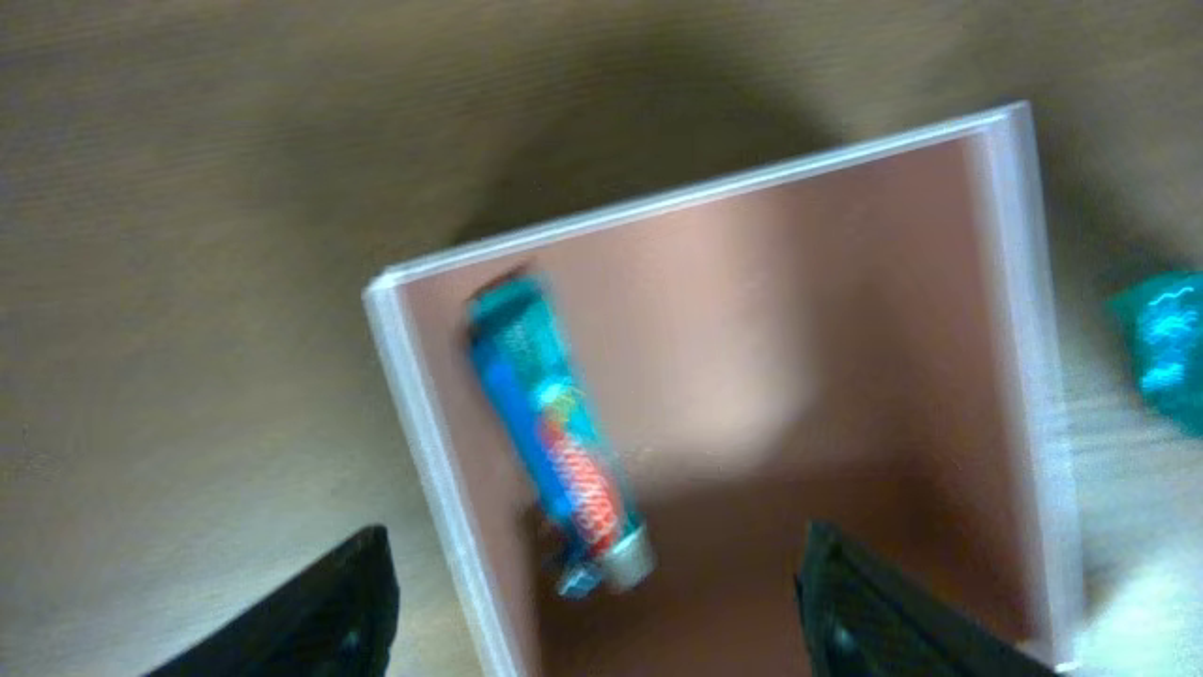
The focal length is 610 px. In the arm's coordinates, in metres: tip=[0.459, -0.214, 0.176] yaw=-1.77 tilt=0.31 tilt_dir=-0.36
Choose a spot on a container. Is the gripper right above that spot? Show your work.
Container: pixel (803, 301)
Where the gripper would land: (581, 353)
Gap right in the image ≈ 0.100 m
Gap up in the image ≈ 0.023 m
Image right, in the arm's axes = (cos(yaw), sin(yaw)) = (cos(-1.77), sin(-1.77)) = (-0.198, -0.980)
Image up, in the arm's axes = (-sin(yaw), cos(yaw)) = (0.980, -0.198)
Move = gap right × image right + gap up × image up = 0.100 × (-0.198, -0.980) + 0.023 × (0.980, -0.198) = (0.003, -0.103) m
Goal = tip + move = (0.459, -0.214) + (0.003, -0.103) = (0.462, -0.317) m
Distance to move = √(0.003² + (-0.103)²) = 0.103 m
Lined up (within 0.02 m)? 0.103 ≥ 0.02, so no
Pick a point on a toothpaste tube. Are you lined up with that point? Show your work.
Toothpaste tube: pixel (515, 348)
Where the gripper would land: (581, 353)
Gap right in the image ≈ -0.027 m
Gap up in the image ≈ 0.005 m
Image right, in the arm's axes = (cos(yaw), sin(yaw)) = (cos(-1.77), sin(-1.77)) = (-0.198, -0.980)
Image up, in the arm's axes = (-sin(yaw), cos(yaw)) = (0.980, -0.198)
Move = gap right × image right + gap up × image up = -0.027 × (-0.198, -0.980) + 0.005 × (0.980, -0.198) = (0.010, 0.025) m
Goal = tip + move = (0.459, -0.214) + (0.010, 0.025) = (0.469, -0.189) m
Distance to move = √(0.010² + 0.025²) = 0.027 m
Lined up (within 0.02 m)? 0.027 ≥ 0.02, so no
